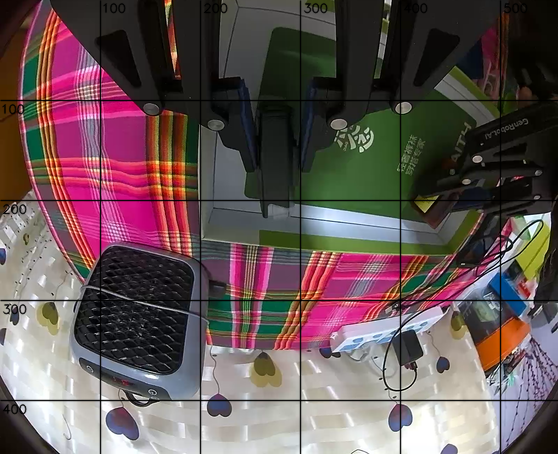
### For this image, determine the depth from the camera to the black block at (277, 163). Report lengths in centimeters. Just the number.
10.5

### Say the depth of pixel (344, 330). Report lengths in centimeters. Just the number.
30.8

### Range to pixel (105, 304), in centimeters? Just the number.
11.2

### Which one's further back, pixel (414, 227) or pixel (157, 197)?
pixel (414, 227)

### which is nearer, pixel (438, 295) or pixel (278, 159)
pixel (278, 159)

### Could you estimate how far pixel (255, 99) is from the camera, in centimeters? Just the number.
11.3

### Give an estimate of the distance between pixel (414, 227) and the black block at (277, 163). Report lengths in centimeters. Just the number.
16.2

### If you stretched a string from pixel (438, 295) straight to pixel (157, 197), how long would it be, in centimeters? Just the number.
46.1

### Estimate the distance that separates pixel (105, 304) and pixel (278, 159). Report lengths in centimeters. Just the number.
16.2

